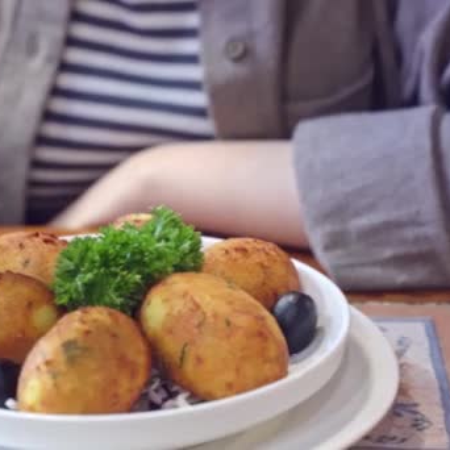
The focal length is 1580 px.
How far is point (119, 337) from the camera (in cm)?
63.5
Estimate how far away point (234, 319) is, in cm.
64.5
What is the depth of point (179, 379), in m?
0.647
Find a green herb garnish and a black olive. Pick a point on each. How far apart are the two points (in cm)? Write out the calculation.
Green herb garnish: at (125, 262), depth: about 69.0 cm
Black olive: at (296, 320), depth: about 69.1 cm
Gap in the image plane: about 7.9 cm
Depth gap = 69.1 - 69.0 = 0.1 cm
Distance = sqrt(gap in the image plane^2 + depth gap^2) = sqrt(7.9^2 + 0.1^2) = 7.9 cm
